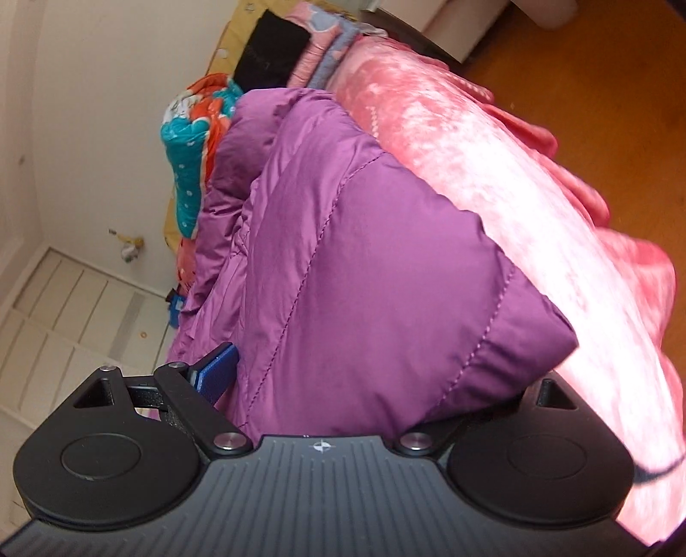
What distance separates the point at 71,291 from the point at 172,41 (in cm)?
221.5

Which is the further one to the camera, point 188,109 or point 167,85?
point 167,85

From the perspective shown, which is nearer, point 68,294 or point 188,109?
point 188,109

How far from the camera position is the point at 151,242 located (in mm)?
2138

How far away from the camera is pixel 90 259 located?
2.231 meters

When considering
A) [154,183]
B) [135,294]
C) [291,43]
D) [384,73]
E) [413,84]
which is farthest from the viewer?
[135,294]

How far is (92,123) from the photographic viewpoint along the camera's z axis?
4.551 feet

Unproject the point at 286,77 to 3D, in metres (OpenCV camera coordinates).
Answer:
(-0.178, -0.733, 0.992)

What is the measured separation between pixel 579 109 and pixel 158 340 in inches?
115.68

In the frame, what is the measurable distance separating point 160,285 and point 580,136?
2.905 metres

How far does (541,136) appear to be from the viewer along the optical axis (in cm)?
36.7

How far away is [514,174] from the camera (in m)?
0.193

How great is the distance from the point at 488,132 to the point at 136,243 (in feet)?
8.144

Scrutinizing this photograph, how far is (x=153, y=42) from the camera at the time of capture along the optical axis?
1.115 meters

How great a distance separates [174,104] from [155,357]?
1.999 metres

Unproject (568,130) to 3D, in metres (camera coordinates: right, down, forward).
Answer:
(0.592, -0.376, 0.587)

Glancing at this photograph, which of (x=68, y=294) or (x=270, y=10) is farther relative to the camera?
(x=68, y=294)

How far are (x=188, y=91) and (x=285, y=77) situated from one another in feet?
1.579

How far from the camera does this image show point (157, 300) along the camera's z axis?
2553mm

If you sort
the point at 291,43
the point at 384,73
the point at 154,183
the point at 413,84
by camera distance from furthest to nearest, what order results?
the point at 154,183 > the point at 291,43 > the point at 384,73 > the point at 413,84

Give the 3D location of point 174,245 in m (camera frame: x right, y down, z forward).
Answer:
(-1.132, -0.235, 2.045)

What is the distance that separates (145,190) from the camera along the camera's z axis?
5.912ft

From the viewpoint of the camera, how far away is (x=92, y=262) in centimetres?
226.9
